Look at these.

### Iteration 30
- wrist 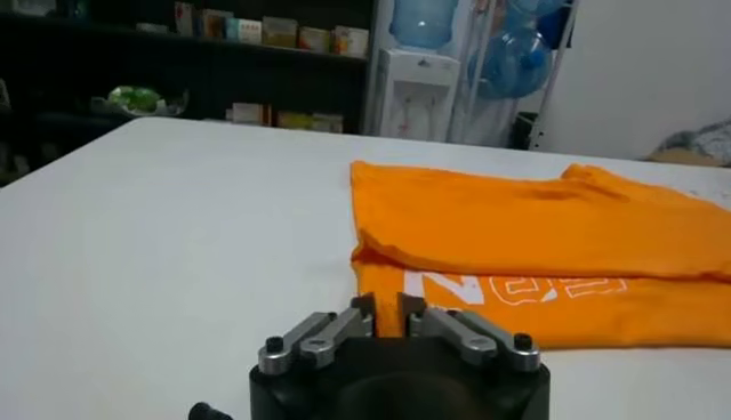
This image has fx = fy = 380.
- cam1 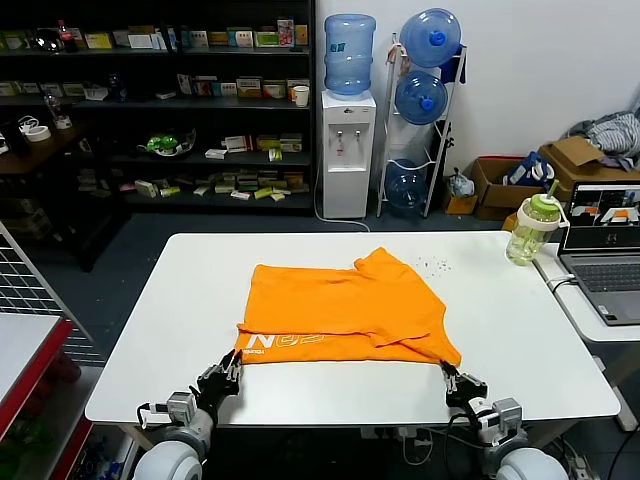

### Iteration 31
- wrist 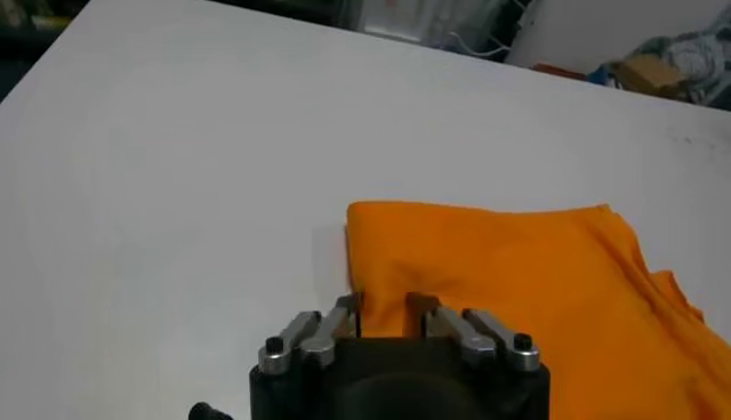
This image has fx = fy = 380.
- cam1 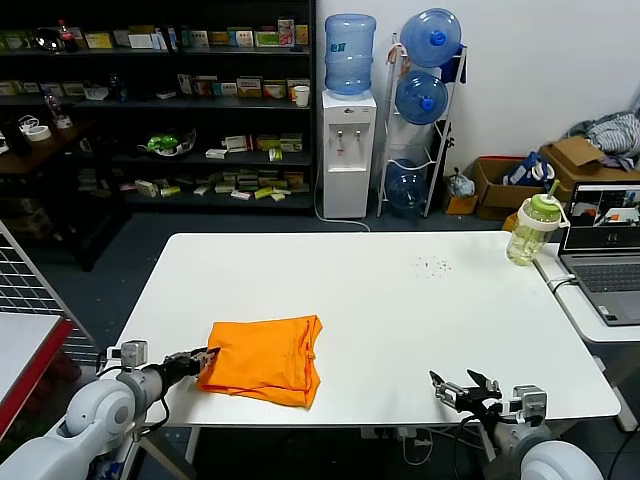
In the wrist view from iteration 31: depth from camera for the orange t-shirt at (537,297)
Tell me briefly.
0.274m.
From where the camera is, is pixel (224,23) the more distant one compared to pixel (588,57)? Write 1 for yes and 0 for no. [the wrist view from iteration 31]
0
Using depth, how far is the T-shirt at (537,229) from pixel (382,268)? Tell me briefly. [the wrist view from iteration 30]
~0.191m
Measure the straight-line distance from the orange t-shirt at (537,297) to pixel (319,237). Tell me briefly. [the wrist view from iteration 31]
Looks like 0.165m.
